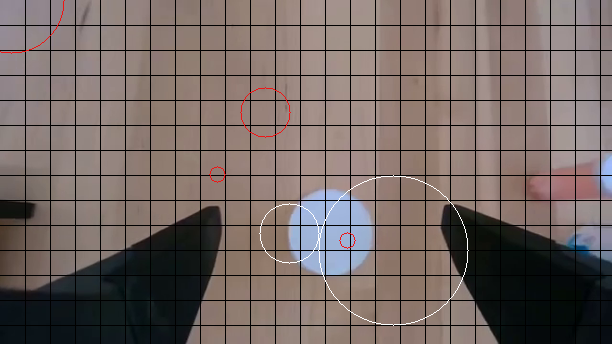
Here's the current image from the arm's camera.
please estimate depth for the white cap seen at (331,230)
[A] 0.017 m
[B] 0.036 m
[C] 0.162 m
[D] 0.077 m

[C]

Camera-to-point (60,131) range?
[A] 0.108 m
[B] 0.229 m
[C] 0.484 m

[B]

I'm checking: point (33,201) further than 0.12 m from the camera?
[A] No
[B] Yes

[B]

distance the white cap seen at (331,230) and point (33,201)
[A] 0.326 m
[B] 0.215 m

[B]

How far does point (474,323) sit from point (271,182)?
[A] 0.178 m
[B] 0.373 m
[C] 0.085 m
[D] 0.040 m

[A]

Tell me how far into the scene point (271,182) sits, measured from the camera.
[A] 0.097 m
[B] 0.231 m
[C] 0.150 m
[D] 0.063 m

[B]

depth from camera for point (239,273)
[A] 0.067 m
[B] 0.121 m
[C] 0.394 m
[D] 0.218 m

[D]

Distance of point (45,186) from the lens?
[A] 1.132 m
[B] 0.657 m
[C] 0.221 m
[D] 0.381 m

[C]

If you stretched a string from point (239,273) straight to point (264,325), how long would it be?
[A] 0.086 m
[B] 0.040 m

[B]

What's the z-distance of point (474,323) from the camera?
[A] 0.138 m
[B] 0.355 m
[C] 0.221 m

[C]

